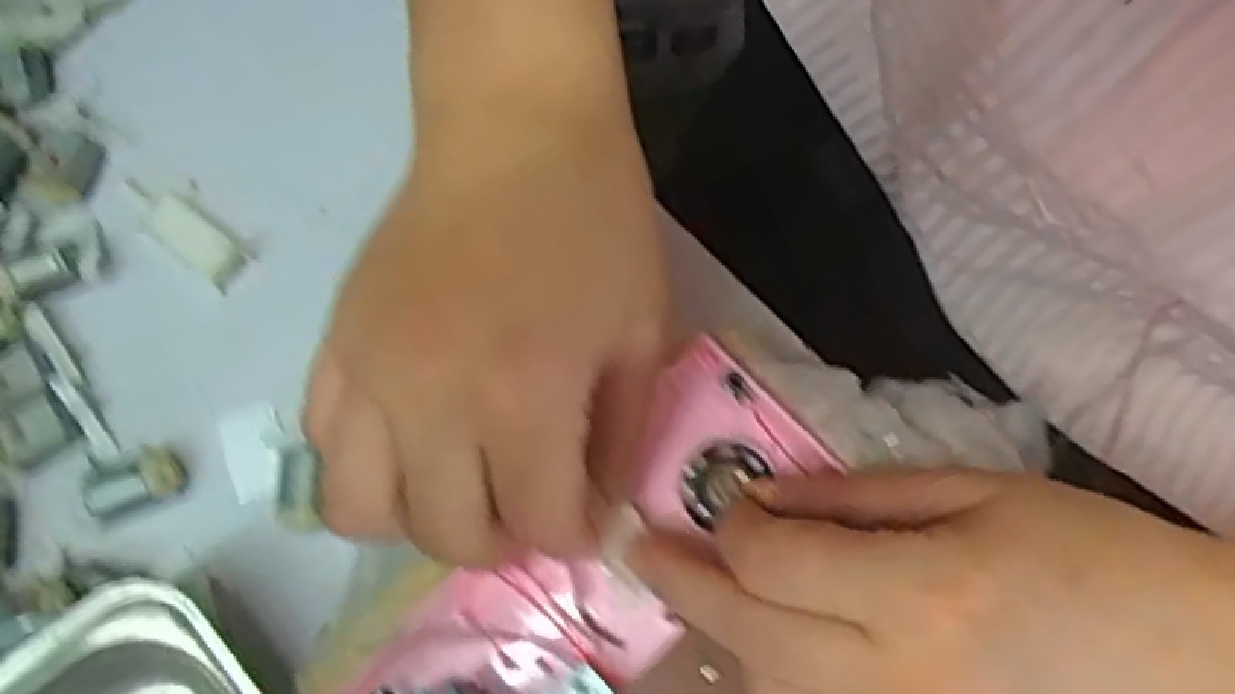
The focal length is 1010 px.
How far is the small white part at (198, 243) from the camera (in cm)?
36.5
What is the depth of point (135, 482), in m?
0.33
